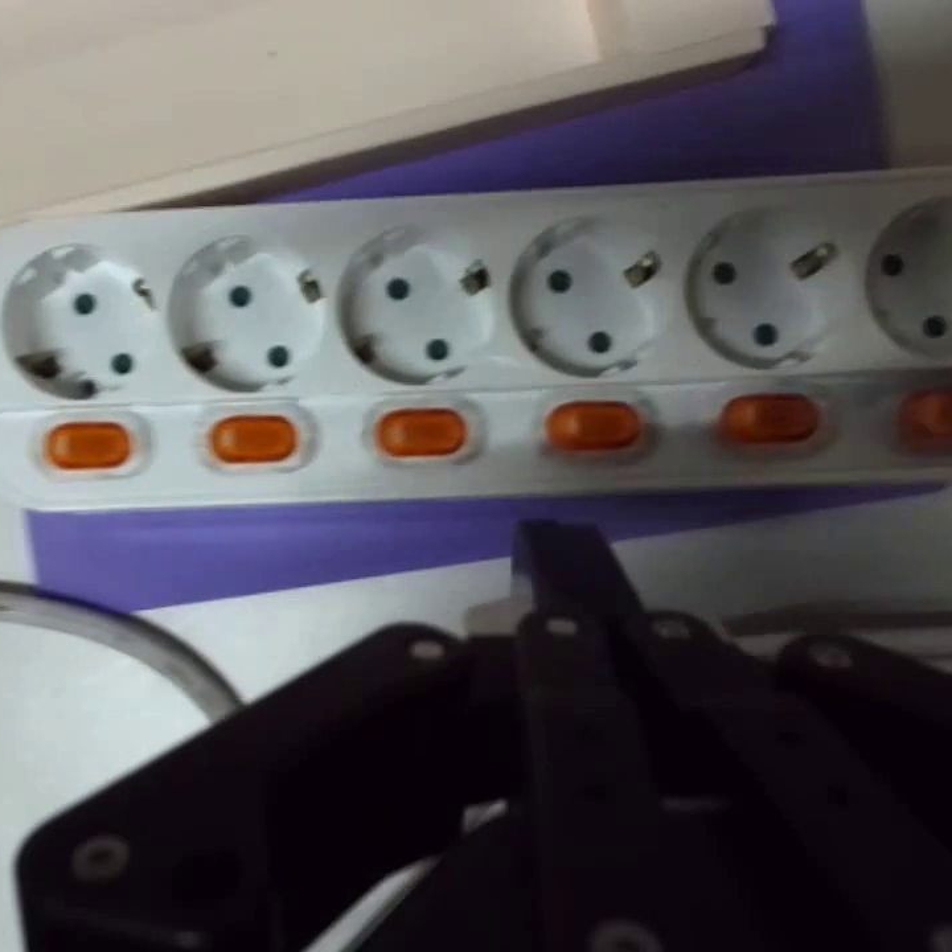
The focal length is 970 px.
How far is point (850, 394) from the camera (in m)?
0.23
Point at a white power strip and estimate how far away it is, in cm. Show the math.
Position in the image: (780, 328)
Edges: (592, 189), (607, 491)
Size in the image = √((607 − 592)² + (491 − 189)²) = 302 px
Actual size ≈ 7.3 cm
Distance from the camera = focal length × actual size ÷ size in the image = 970 × 7.3 ÷ 302 = 23.4 cm
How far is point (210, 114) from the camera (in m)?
0.28
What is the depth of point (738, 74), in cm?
27.1
